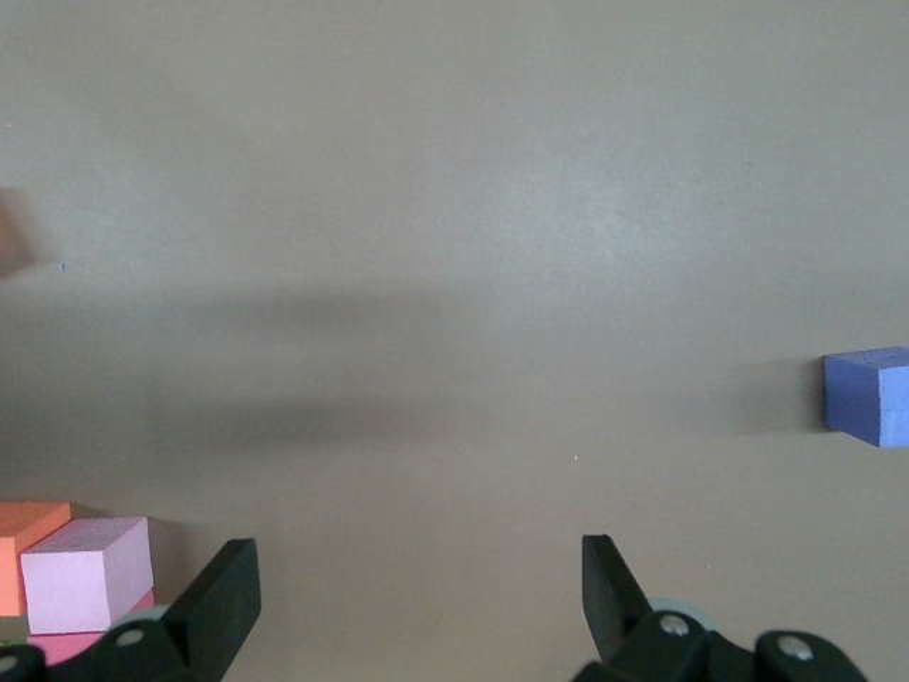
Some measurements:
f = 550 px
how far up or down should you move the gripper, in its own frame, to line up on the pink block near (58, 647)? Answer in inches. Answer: down: 7.6
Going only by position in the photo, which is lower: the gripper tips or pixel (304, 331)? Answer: The gripper tips.
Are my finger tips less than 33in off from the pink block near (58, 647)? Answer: Yes.
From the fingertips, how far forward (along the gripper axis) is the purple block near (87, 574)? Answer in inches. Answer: 8.7
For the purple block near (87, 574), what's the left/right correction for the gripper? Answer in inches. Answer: left: 10.1
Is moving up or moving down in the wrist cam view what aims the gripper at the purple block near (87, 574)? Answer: down
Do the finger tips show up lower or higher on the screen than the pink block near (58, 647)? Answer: Higher.
